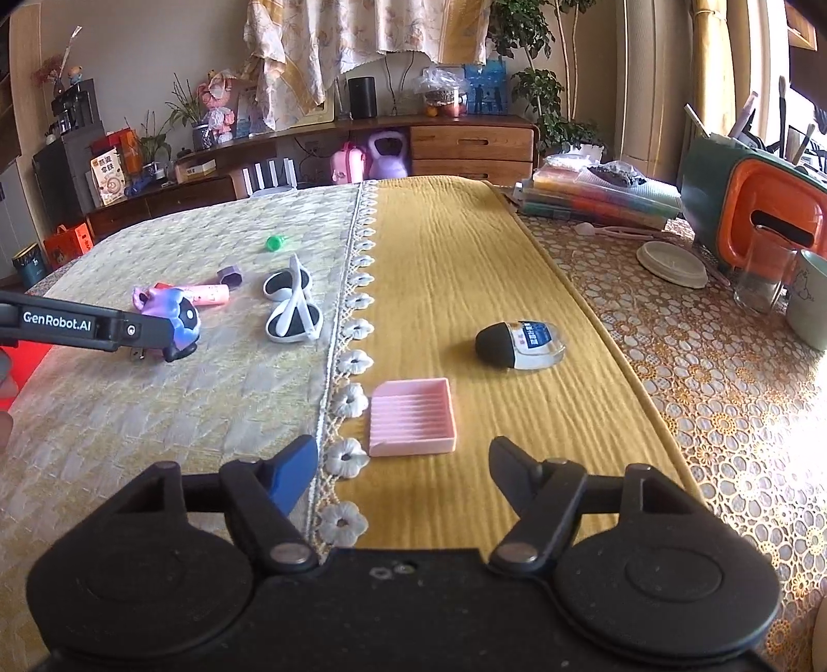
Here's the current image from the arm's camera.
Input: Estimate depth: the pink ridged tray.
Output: about 19.6 centimetres
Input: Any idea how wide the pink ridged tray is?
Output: about 4.2 centimetres
